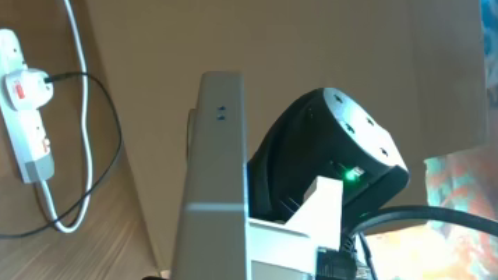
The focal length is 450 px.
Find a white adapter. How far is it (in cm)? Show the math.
Position in the image: (24, 92)
Edge pixels: (5, 29), (50, 175)
Apparent span = √((50 - 5)² + (175 - 29)²) = 153 px
Physical span ≈ 20.2 cm
Distance = focal length · physical span / apparent span = 450 · 20.2 / 153 = 59.4 cm
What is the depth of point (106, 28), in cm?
94.8
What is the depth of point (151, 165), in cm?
103.0
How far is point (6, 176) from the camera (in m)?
0.571
